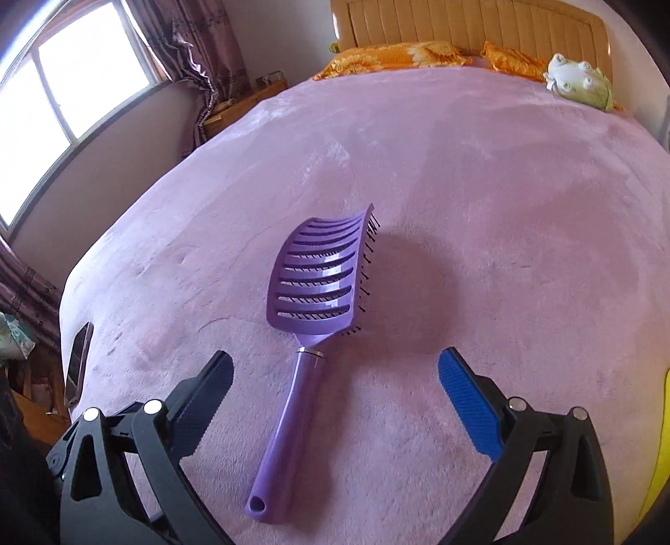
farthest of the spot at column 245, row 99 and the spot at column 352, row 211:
the spot at column 245, row 99
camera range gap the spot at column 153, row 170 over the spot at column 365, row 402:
49.2 in
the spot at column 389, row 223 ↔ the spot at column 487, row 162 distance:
6.9 in
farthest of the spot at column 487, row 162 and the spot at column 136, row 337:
the spot at column 487, row 162
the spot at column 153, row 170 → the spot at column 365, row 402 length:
80.2 in
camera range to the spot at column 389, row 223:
9.2 in
